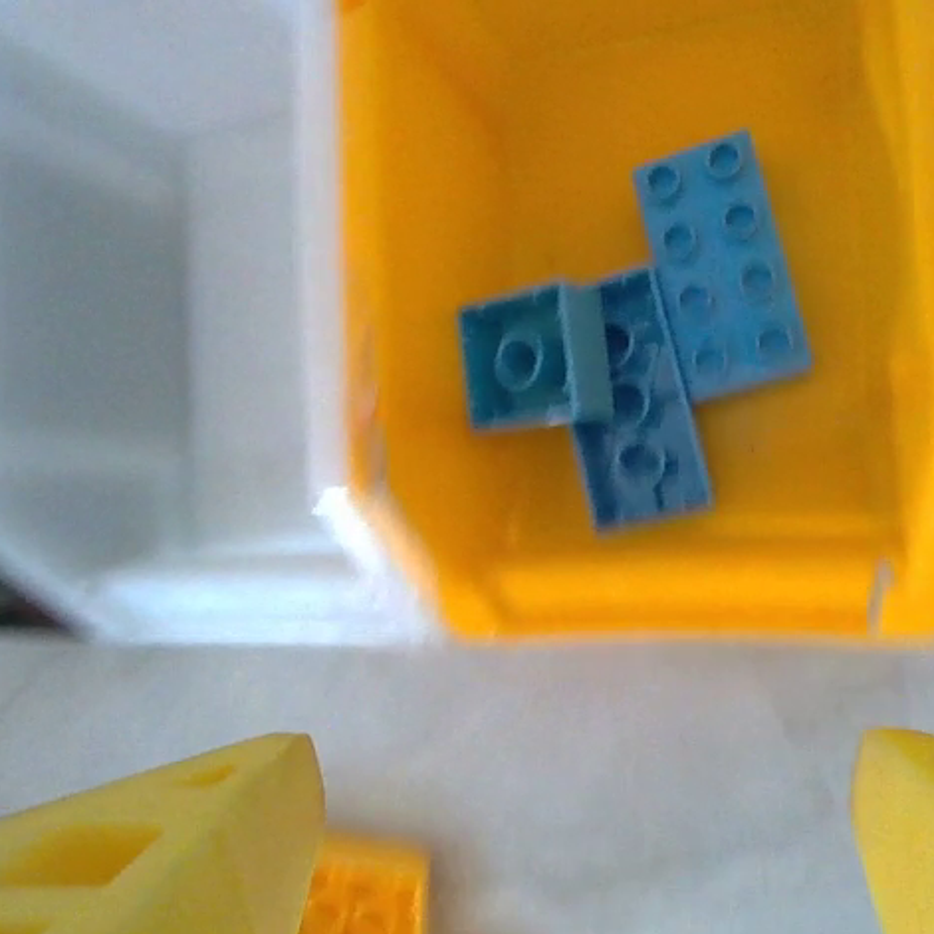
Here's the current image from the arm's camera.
Operator: If the photo were rotated 180 degrees, which side of the blue lego @ (534,351) would the small teal-blue studded plastic brick @ (732,312) be on, left or right?
Robot: left
Operator: If a printed copy of the photo were rotated by 180 degrees twice, where would the small teal-blue studded plastic brick @ (732,312) be, right or left?
Robot: right
